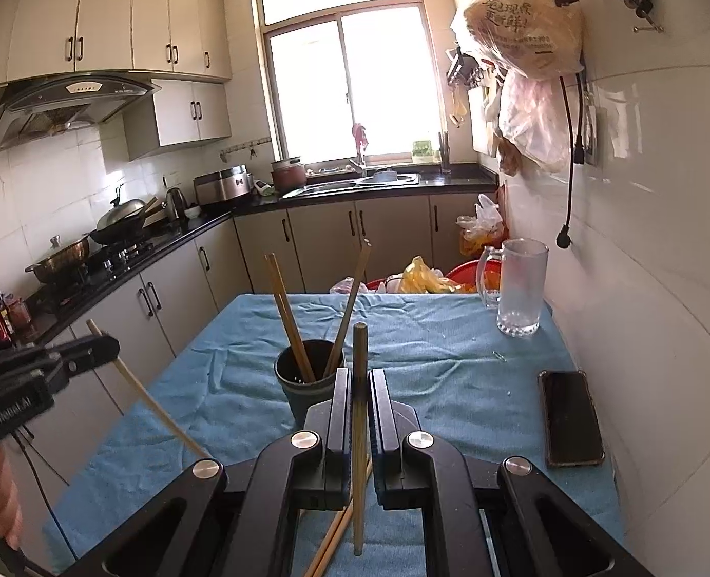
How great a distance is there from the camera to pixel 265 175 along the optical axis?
2114mm

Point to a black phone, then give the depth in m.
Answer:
[571, 419], 0.306 m

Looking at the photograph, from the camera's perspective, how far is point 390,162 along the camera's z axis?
198.6cm

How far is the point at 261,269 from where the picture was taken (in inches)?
72.56

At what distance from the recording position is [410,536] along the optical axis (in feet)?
0.770

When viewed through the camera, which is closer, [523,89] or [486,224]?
[523,89]

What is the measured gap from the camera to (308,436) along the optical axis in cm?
7.9

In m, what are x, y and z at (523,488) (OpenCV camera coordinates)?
(0.041, 0.048, 0.057)

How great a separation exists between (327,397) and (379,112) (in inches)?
79.43

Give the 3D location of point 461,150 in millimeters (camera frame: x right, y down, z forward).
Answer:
(649, -847, 1724)

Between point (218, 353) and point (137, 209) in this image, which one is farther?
point (137, 209)

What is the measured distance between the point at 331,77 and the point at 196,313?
1.734 metres

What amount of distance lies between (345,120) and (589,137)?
5.956 ft

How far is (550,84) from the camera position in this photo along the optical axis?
1.576 feet

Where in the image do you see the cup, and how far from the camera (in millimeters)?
(299,388), 322 millimeters

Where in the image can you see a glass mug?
(519, 290)

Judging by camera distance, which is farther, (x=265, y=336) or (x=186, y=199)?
(x=186, y=199)

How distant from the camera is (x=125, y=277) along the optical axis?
98.3 cm

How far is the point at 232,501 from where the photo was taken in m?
0.061

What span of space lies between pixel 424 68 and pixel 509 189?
3.816 feet
